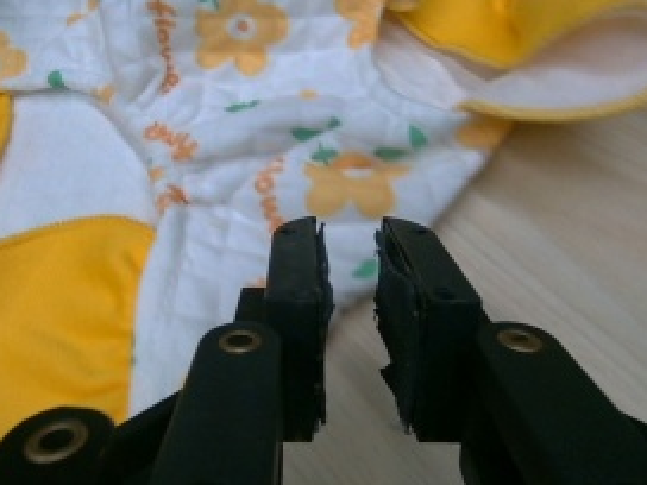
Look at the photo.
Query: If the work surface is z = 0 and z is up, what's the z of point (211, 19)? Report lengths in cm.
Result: about 1.8cm
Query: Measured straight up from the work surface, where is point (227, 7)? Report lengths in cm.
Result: about 2.0cm
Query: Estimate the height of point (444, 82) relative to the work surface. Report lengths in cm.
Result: about 0.0cm
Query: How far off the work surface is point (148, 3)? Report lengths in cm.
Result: about 2.3cm
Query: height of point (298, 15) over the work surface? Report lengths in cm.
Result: about 1.8cm
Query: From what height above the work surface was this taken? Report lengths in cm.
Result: about 13.1cm
